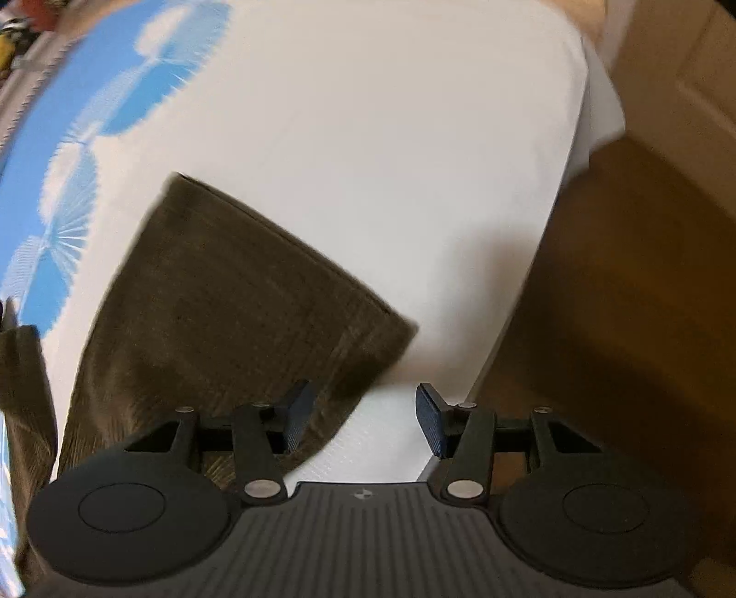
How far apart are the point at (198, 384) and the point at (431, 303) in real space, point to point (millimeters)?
about 153 millimeters
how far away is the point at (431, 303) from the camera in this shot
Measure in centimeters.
about 17.9 centimeters
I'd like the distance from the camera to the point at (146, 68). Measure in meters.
about 0.305 meters
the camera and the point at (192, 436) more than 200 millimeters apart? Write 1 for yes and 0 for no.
0
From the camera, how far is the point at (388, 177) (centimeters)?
about 19.4 centimeters
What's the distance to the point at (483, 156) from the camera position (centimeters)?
about 18.2 centimeters
